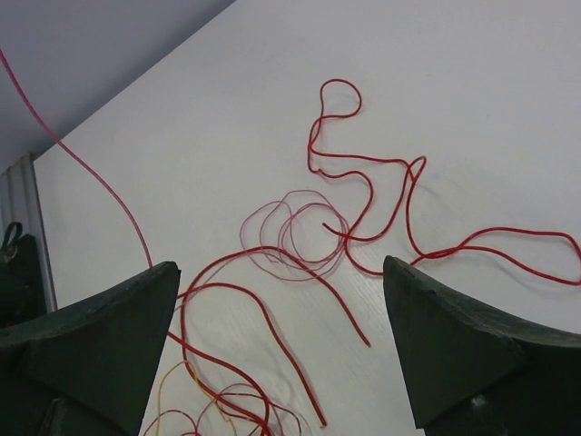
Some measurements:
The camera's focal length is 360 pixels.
I want to know how far point <508, 161> is from the camera. No need to be exact. about 307 mm
depth of point <114, 322>
No need to be exact. about 95 mm
What's the depth of point <63, 137> in this frame? No need to be exact. about 623 mm
